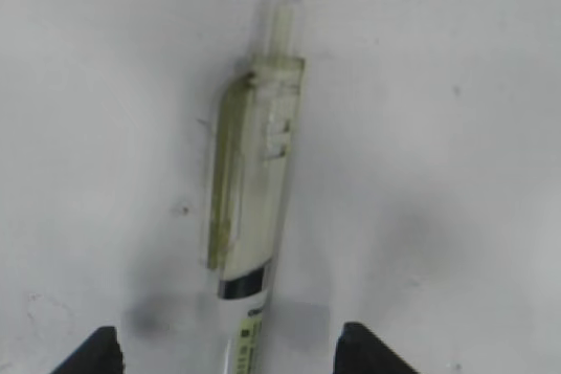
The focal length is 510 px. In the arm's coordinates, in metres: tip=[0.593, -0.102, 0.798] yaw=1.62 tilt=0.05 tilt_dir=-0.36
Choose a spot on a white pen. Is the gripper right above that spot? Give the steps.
White pen: pixel (260, 104)
Spot straight below the gripper: (225, 339)
Error right in the picture ~ 0.007 m
Error up in the picture ~ 0.054 m
Picture right, in the arm's axes = (cos(yaw), sin(yaw)) = (cos(1.62), sin(1.62)) = (-0.049, 0.999)
Picture up, in the arm's axes = (-sin(yaw), cos(yaw)) = (-0.999, -0.049)
Move = error right * picture right + error up * picture up = 0.007 * (-0.049, 0.999) + 0.054 * (-0.999, -0.049) = (-0.054, 0.004) m
Target = tip + move = (0.593, -0.102) + (-0.054, 0.004) = (0.539, -0.098) m
Distance to move = sqrt((-0.054)**2 + 0.004**2) = 0.054 m
Lined up (within 0.02 m)? 0.054 >= 0.02, so no
